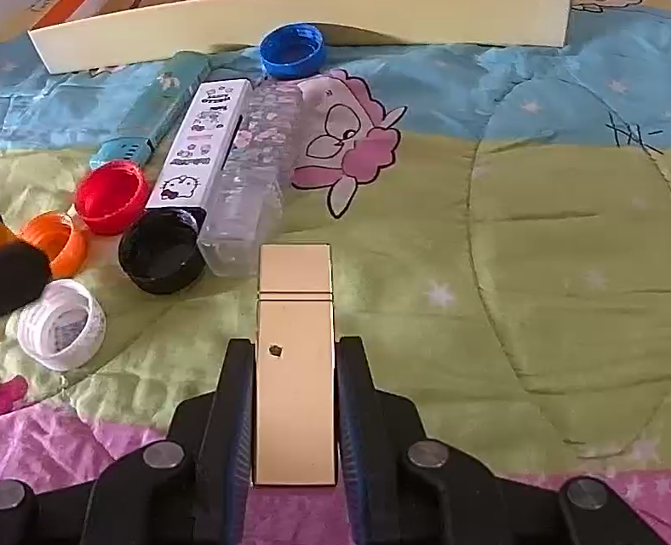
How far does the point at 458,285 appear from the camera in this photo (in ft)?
0.521

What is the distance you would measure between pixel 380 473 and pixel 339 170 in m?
0.132

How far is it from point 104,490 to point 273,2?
8.79 inches

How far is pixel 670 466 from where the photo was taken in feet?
0.382

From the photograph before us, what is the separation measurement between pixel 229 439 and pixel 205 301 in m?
0.085

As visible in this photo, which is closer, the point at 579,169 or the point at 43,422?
the point at 43,422

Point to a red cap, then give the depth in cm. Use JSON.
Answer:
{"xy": [110, 199], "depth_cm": 19.5}

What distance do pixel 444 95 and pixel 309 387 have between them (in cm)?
14.7

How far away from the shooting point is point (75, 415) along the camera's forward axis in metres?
0.148

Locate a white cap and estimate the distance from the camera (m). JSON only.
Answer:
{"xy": [63, 324], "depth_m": 0.165}

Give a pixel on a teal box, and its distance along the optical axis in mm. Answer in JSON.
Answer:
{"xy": [155, 118], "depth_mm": 215}

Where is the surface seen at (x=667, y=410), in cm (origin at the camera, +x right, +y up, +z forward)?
(9.6, -4.2, 12.6)

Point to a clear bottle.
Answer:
(257, 169)

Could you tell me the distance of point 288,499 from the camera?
12.8 centimetres

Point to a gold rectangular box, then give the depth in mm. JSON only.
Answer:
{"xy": [295, 374], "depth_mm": 115}

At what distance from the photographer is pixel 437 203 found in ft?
0.584

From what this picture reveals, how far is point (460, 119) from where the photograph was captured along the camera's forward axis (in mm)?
200

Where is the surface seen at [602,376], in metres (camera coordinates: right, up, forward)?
(0.077, -0.032, 0.136)

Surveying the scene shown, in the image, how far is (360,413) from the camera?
3.72 inches

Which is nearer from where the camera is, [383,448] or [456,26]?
[383,448]

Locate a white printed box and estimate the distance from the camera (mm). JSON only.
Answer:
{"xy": [202, 144], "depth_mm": 197}

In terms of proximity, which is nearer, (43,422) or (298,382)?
(298,382)

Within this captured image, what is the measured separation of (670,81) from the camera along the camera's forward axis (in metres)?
0.203
